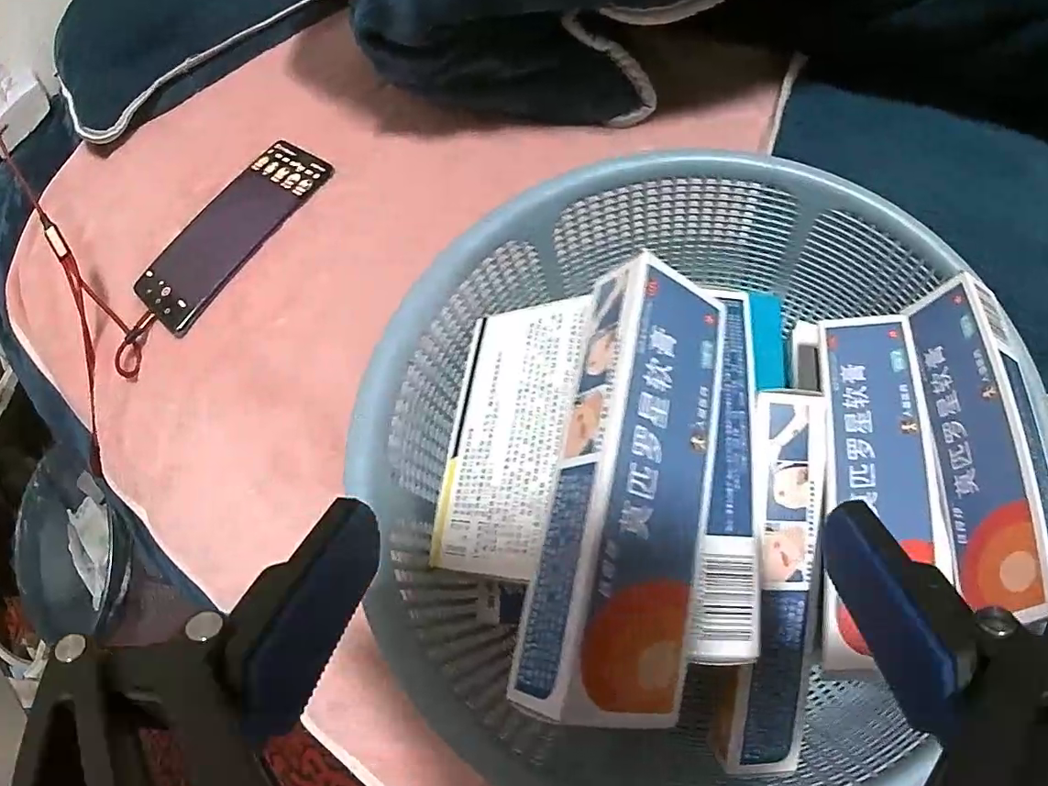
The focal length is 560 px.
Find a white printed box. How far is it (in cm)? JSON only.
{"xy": [601, 654], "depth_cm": 11.9}
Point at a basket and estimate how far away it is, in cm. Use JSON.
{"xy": [784, 227], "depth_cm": 24.9}
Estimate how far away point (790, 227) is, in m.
0.25
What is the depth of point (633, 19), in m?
0.29
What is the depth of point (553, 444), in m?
0.18
